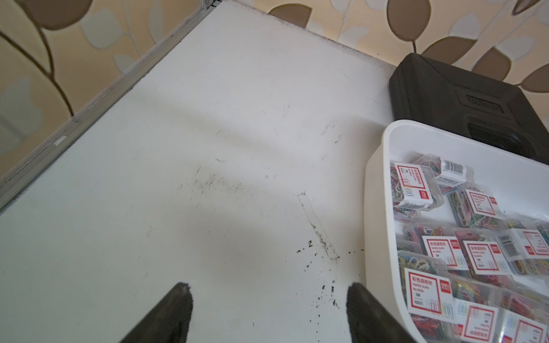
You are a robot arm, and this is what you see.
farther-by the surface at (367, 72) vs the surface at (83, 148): 20 cm.
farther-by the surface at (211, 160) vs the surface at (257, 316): 7 cm.
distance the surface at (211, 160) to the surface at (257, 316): 18 cm.
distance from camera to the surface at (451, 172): 28 cm.
